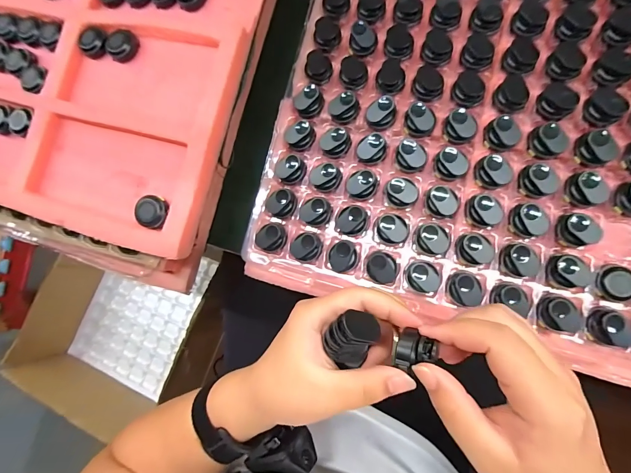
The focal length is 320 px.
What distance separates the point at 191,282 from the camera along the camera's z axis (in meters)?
0.359

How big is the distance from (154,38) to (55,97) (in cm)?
11.6

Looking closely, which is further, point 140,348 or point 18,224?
point 140,348

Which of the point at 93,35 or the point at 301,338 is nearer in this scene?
the point at 301,338

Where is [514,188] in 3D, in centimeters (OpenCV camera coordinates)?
(17.8, -4.3, 28.9)

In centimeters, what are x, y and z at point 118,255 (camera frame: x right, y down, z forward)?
(-19.3, 1.9, 31.7)

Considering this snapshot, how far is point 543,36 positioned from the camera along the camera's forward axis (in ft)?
0.998

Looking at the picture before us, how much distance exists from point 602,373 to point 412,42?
0.338 meters

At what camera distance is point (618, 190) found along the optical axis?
27.2 centimetres

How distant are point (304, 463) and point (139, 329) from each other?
2.306ft

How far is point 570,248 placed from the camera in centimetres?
27.9

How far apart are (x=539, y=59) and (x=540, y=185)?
4.89 inches

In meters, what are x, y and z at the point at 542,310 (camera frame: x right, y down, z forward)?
(0.192, 0.063, 0.273)

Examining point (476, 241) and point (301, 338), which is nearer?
point (301, 338)

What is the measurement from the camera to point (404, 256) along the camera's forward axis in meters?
0.301

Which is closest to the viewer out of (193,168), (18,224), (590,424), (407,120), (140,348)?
(590,424)

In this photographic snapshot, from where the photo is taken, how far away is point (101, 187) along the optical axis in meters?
0.313

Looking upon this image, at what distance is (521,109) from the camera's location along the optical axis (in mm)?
296

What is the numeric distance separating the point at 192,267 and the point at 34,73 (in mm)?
250

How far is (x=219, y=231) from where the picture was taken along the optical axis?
0.383 m

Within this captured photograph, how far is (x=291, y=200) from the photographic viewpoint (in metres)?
0.327

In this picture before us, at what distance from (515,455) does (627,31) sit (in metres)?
0.349

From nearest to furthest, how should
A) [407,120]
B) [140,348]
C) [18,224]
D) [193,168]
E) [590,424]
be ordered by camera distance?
[590,424], [193,168], [407,120], [18,224], [140,348]
